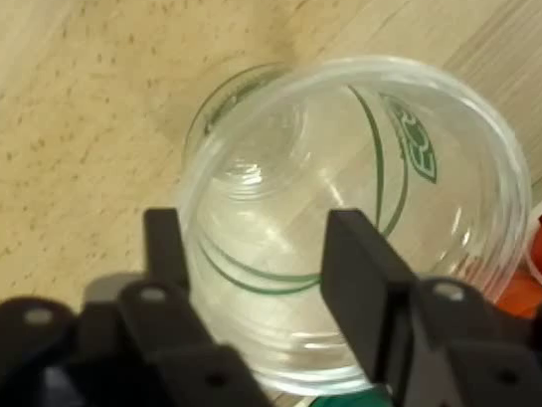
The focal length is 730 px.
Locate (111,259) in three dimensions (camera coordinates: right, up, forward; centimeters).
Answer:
(-7.0, -2.5, 31.6)

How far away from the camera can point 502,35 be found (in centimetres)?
33.3

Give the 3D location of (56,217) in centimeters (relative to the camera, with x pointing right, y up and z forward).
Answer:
(-9.1, -0.6, 30.2)

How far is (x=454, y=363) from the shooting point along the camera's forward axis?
0.103m

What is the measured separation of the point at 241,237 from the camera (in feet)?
1.079

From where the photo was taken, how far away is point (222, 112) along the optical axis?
1.011ft

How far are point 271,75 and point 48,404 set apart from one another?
0.223 meters

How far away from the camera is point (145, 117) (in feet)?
0.981

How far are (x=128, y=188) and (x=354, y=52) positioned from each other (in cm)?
10.9

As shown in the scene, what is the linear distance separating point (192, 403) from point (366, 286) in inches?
2.65

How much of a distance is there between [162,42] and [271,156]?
0.228ft

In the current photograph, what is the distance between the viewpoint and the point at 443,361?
10.5 centimetres

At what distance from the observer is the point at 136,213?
1.024 feet

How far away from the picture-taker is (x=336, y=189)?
336 mm

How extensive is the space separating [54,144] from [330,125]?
0.119 metres

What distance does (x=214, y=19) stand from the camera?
0.964 feet

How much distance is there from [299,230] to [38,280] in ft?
0.392

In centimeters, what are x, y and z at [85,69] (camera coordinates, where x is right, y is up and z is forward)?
(-7.4, 5.4, 28.4)
